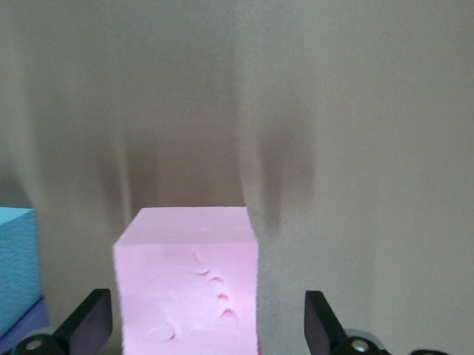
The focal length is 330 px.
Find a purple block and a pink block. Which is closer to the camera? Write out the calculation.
Purple block: at (35, 319), depth ≈ 19.6 cm
Pink block: at (187, 259), depth ≈ 13.3 cm
Compare the depths: 13.3 < 19.6
Closer to the camera: pink block
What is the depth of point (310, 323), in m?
0.139
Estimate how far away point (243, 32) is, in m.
0.177
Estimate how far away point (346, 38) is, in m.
0.179
